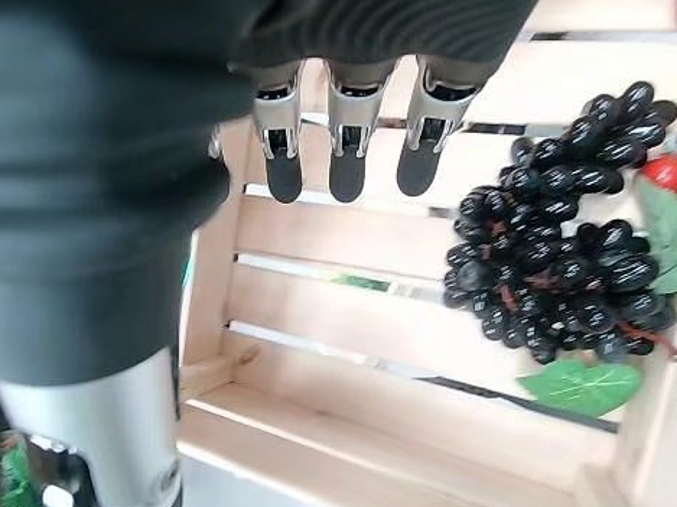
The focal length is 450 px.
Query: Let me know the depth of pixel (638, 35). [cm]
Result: Around 30.0 centimetres
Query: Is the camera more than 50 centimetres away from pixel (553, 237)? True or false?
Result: False
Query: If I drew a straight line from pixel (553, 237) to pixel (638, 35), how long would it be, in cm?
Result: Around 12.7 centimetres
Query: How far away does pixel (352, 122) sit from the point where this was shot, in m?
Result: Around 0.158 metres
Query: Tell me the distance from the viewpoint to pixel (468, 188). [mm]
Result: Around 325 millimetres
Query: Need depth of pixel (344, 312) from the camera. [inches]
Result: Around 13.6 inches
